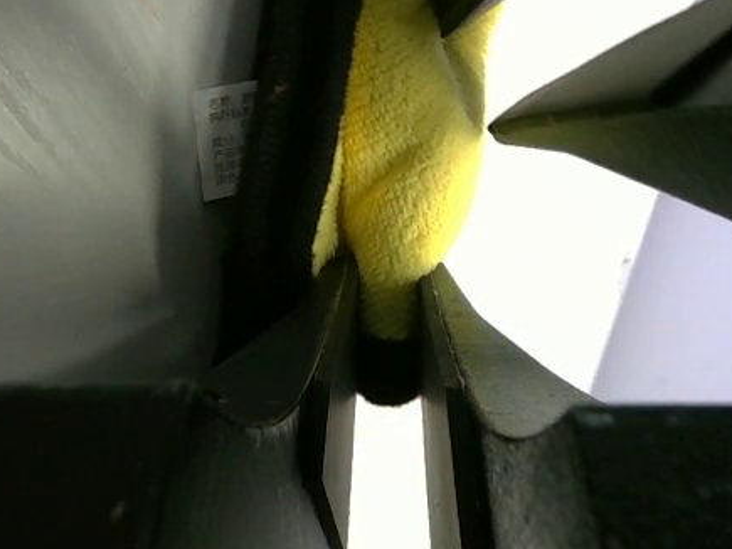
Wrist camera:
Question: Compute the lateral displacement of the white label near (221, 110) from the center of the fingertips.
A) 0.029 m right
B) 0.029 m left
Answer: B)

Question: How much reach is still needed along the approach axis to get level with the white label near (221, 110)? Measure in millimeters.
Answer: 5 mm

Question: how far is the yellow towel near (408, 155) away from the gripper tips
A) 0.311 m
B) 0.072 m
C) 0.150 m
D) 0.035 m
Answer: D)

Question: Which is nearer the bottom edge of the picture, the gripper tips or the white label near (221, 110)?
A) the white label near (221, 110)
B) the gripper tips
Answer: B)

